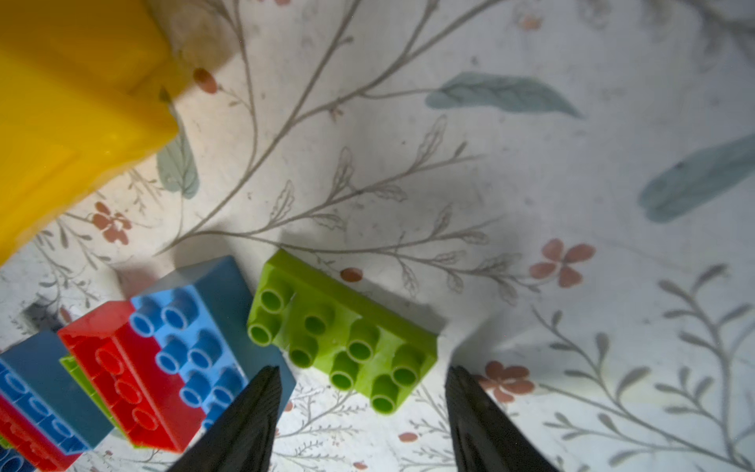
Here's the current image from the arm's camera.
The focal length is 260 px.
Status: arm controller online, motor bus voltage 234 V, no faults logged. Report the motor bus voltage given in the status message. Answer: 234 V
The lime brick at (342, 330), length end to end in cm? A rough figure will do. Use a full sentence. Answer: In real life, the lime brick at (342, 330) is about 6 centimetres long.
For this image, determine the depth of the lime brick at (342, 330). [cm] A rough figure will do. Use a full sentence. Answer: Seen from the camera, the lime brick at (342, 330) lies at a depth of 9 centimetres.
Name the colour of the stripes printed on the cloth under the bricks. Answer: The cloth isn't striped; it has a pattern of leaves, branches and small flowers.
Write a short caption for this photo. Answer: Toy bricks on a botanical-print cloth
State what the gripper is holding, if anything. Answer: Nothing
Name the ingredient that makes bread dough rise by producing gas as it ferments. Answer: Yeast
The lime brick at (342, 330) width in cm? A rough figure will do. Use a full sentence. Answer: Side to side, the width of the lime brick at (342, 330) is about 3 centimetres.
